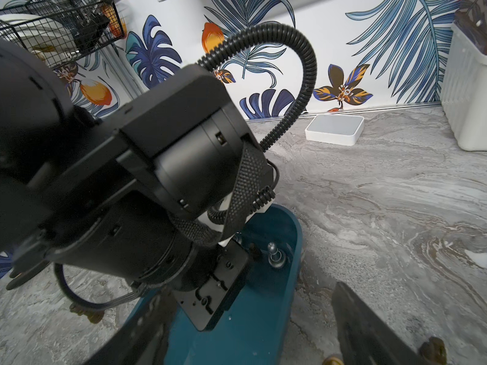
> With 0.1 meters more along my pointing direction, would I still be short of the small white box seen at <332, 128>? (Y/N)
Y
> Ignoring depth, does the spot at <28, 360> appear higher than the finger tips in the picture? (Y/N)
N
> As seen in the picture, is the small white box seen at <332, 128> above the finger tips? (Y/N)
Y
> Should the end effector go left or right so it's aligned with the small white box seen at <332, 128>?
right
